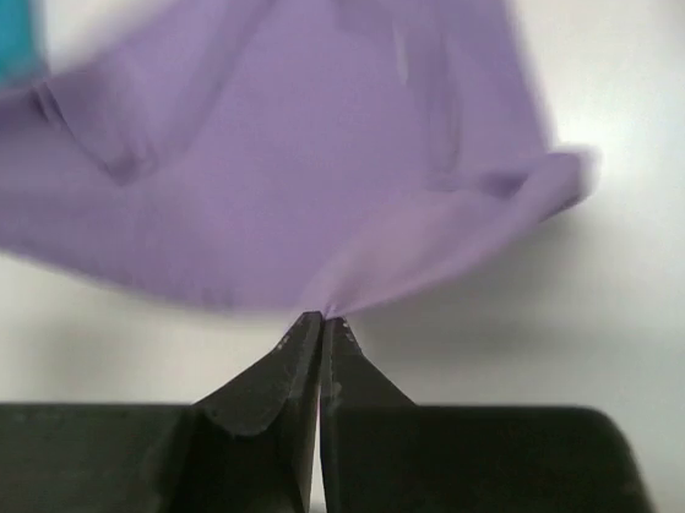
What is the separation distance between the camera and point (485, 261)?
0.358 metres

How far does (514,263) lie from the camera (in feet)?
1.154

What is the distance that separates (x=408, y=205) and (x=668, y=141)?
7.14 inches

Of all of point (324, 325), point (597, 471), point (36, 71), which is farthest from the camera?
point (36, 71)

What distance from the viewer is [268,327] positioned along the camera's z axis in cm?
44.0

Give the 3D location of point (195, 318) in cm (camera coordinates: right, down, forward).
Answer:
(-14.8, 6.3, 48.0)

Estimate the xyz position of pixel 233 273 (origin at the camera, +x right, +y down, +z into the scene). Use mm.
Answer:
(-104, 17, 460)

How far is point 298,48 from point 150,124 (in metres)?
0.187

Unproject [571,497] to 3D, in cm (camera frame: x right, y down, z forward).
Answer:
(1.5, 1.6, 3.1)

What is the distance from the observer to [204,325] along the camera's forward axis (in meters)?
0.474

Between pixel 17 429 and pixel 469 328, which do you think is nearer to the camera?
pixel 17 429

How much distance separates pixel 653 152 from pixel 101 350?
55.8 cm

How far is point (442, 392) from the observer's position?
0.364m

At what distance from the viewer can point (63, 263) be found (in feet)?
1.819

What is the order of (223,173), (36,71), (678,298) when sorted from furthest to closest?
(36,71) → (223,173) → (678,298)

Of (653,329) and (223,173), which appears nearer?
(653,329)

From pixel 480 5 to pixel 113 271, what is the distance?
0.443 metres

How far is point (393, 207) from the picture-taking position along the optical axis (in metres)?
0.397

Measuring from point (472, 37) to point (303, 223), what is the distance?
0.205 m

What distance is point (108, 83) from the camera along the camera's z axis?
55.0 centimetres

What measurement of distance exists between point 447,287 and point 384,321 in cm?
5.9

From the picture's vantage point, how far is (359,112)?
1.378 ft

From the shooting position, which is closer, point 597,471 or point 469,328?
point 597,471
